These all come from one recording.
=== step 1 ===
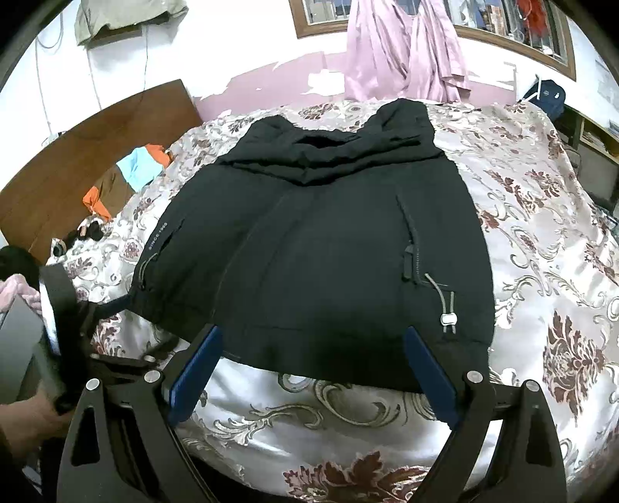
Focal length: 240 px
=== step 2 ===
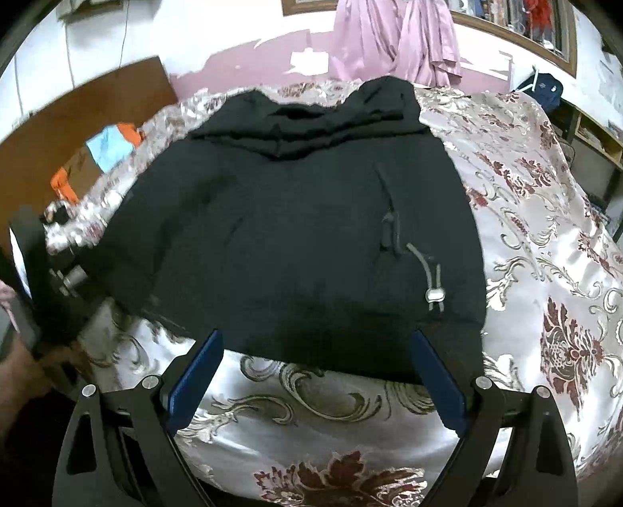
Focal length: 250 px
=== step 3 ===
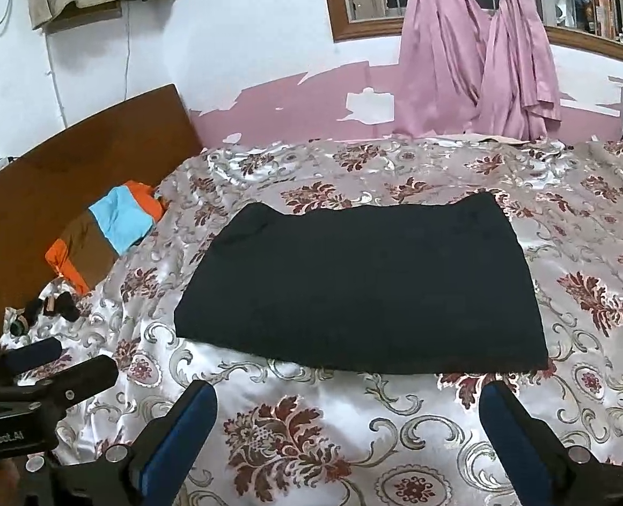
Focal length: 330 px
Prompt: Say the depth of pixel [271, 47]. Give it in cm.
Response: Approx. 136.9cm.

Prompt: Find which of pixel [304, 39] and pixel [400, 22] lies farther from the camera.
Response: Pixel [304, 39].

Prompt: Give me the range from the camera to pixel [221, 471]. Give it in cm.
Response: Approx. 38.5cm.

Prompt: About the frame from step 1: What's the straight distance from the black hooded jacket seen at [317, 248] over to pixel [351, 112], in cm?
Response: Approx. 94.4cm.

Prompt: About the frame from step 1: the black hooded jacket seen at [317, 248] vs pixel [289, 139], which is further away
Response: Pixel [289, 139].

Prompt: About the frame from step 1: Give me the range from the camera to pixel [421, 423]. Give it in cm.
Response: Approx. 14.6cm.

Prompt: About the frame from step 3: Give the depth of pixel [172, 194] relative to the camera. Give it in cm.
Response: Approx. 143.5cm.

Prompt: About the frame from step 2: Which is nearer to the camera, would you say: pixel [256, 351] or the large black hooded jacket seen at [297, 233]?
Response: Pixel [256, 351].

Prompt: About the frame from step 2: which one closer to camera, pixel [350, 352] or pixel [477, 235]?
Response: Pixel [350, 352].

